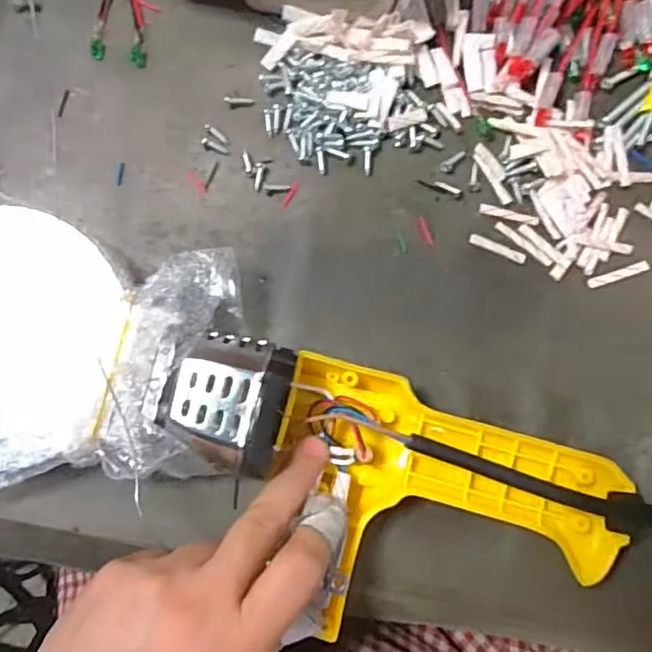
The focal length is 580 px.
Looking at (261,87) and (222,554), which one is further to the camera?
(261,87)

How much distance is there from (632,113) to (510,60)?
66 millimetres

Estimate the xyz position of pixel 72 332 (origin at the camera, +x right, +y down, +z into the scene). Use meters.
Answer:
(-0.114, 0.003, 0.247)

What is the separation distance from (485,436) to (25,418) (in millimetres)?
203

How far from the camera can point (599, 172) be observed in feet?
0.990

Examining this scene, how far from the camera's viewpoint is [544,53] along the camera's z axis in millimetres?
301

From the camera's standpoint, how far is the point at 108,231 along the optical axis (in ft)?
0.916

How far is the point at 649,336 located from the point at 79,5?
328 mm

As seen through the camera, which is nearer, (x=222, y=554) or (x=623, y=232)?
(x=222, y=554)

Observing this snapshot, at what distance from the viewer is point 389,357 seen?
28.6cm

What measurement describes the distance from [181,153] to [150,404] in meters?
0.133

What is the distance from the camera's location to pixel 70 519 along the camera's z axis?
0.263 meters

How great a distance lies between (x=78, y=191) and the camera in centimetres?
28.0

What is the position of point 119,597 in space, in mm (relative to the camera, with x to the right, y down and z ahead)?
(-76, 100, 202)

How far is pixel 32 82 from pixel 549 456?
0.305 meters

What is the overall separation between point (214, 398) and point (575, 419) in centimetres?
17.6

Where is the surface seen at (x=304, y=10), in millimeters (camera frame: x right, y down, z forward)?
(-12, -152, 285)

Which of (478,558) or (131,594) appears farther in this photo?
(478,558)

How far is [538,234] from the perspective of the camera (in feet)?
0.975

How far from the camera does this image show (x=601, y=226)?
0.990 feet

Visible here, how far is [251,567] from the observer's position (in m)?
0.215
